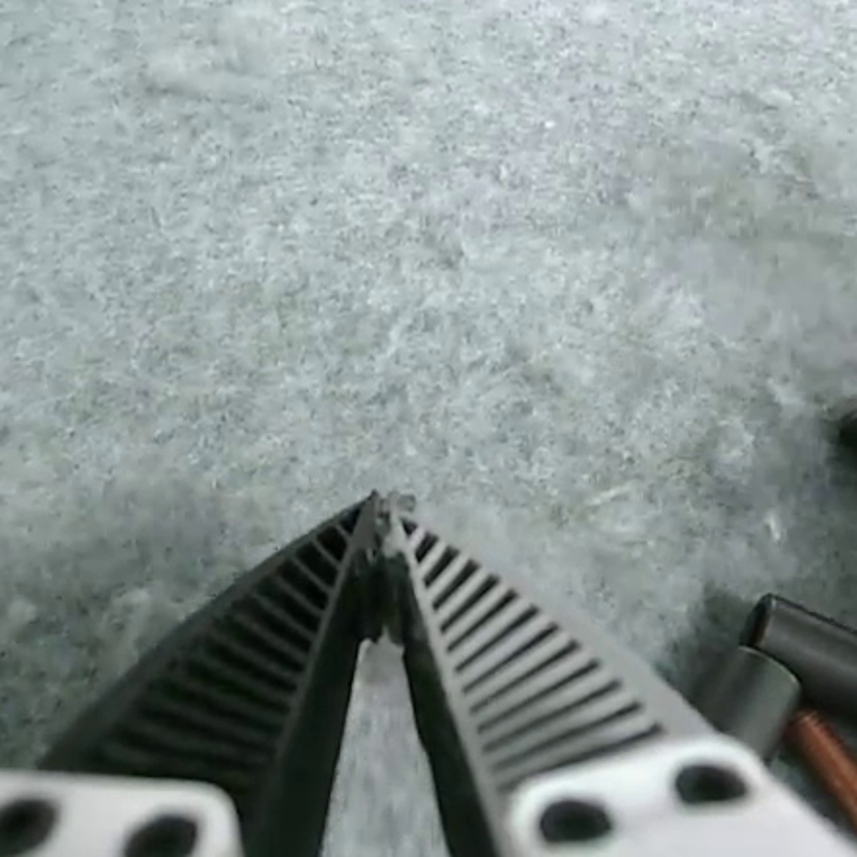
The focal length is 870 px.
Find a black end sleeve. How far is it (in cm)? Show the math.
Location: (842, 657)
Opposite edges: (819, 710), (855, 630)
Size in pixels = sqrt((855 - 819)^2 + (710 - 630)^2) = 88 px
Physical size: about 1.7 cm
Depth = focal length * physical size / size in pixels = 870 * 1.7 / 88 = 16.8 cm
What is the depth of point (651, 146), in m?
0.271
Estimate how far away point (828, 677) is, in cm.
16.7
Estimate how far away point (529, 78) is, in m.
0.286
